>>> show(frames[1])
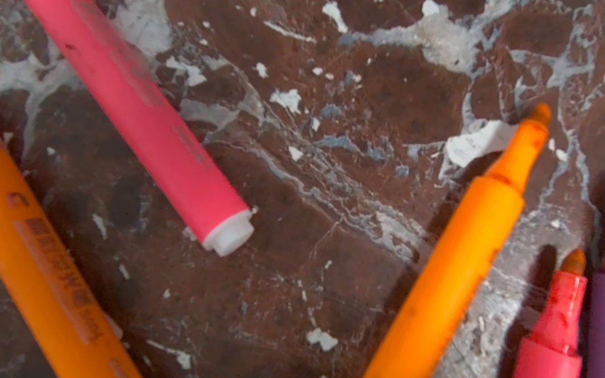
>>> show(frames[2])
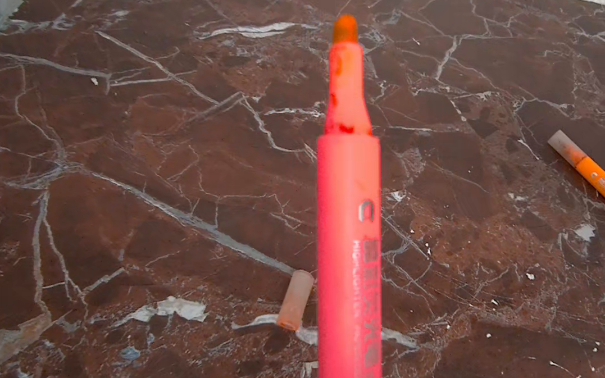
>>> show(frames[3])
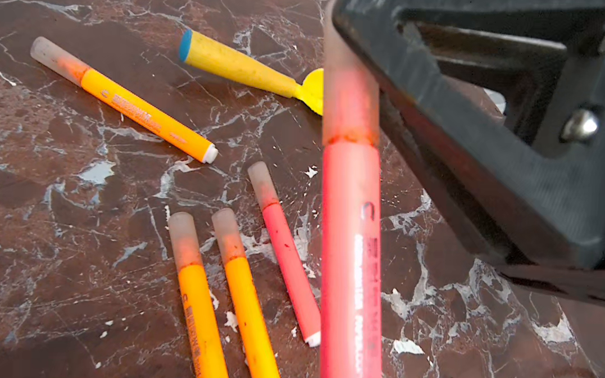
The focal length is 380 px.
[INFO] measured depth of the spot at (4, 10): 0.31 m
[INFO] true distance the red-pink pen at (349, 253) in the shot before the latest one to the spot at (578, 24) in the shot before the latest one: 0.58 m
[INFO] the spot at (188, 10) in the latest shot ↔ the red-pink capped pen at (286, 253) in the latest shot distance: 0.26 m
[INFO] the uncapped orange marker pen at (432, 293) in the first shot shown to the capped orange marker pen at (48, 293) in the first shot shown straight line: 0.10 m
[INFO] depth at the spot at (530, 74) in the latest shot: 0.11 m
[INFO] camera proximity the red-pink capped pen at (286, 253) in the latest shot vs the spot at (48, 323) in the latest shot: The spot at (48, 323) in the latest shot
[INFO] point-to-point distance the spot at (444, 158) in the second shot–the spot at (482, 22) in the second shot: 0.23 m
